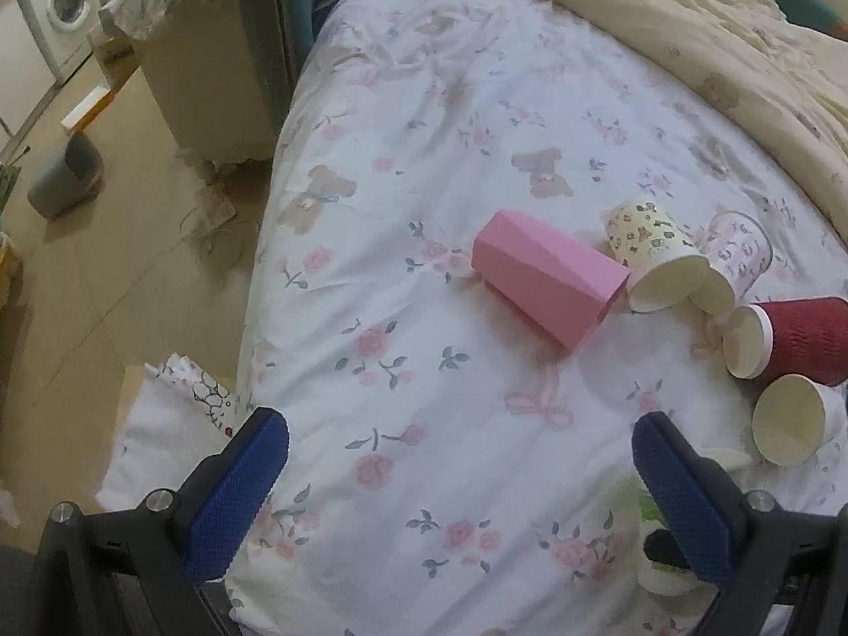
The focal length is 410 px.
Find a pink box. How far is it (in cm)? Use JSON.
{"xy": [564, 285], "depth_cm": 23.4}
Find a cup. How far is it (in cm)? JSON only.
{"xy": [660, 256], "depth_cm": 25.1}
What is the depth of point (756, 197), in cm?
38.0
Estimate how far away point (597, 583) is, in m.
0.19
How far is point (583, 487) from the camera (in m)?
0.23
